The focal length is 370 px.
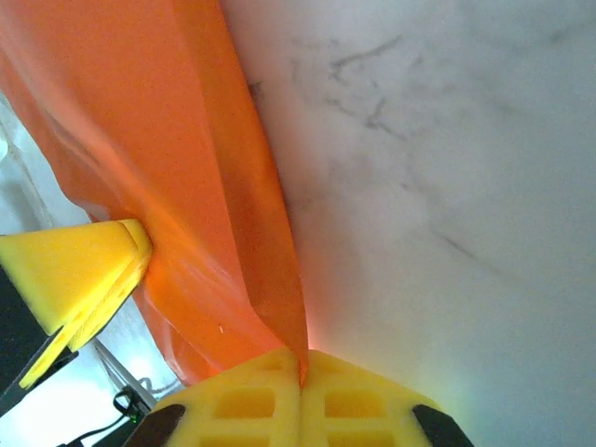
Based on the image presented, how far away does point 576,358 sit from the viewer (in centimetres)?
4.7

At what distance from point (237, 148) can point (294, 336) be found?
42 mm

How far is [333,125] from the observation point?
0.062 metres

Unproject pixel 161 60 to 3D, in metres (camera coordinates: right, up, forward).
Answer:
(-0.028, 0.035, 0.076)

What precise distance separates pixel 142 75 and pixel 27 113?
14.9 cm

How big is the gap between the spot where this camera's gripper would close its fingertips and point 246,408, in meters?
0.023

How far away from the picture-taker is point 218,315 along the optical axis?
0.410ft

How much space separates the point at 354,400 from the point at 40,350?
9.7 centimetres

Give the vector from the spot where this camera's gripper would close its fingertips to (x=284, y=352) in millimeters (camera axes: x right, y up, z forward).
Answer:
(-4, 6, -7)

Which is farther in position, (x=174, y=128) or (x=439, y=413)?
(x=174, y=128)

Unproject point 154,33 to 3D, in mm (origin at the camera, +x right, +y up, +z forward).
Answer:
(-29, 39, 73)

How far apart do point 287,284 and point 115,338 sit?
37.0cm

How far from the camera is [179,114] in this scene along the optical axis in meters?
0.080

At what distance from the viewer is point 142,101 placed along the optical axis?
0.295 feet

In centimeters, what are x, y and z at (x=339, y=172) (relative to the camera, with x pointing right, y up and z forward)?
(0.7, 0.9, 6.5)

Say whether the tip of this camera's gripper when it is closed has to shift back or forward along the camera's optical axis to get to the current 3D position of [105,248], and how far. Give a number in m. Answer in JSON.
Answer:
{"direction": "forward", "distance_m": 0.030}

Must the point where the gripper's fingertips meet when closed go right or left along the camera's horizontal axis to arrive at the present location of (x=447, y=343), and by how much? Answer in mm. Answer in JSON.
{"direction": "right", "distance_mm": 25}

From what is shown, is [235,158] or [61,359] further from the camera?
[61,359]

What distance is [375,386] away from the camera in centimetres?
7.1

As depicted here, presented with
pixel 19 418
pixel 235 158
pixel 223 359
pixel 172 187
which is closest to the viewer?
pixel 235 158

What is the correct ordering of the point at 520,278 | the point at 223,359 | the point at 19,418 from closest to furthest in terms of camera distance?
the point at 520,278, the point at 223,359, the point at 19,418

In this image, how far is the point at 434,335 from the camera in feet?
0.207

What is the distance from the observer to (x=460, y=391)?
6.4 cm

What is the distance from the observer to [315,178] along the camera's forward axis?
70 millimetres

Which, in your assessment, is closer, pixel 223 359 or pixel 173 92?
pixel 173 92

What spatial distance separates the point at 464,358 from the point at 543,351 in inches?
0.51
